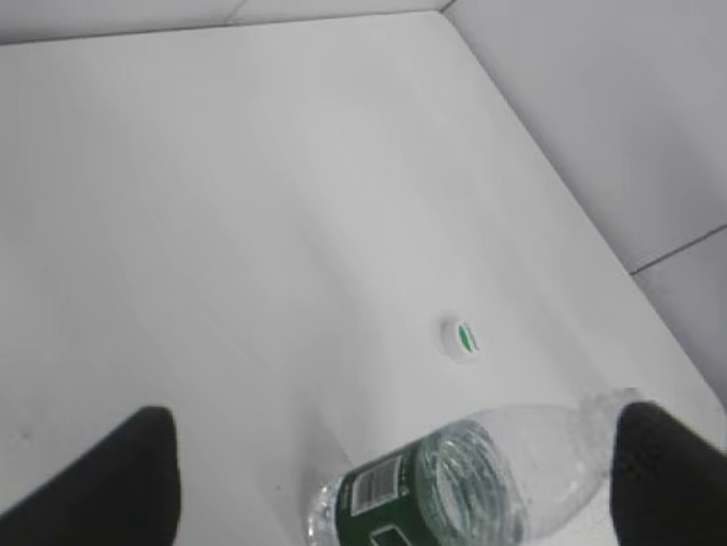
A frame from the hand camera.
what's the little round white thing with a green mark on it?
it looks like a bottle cap.
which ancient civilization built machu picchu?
the inca
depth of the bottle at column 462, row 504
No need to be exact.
296 millimetres
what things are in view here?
there's a clear plastic bottle with a green label, a small white cap, and dark gripper fingers at the edges, all over a pale surface.
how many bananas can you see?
there are no bananas in view.
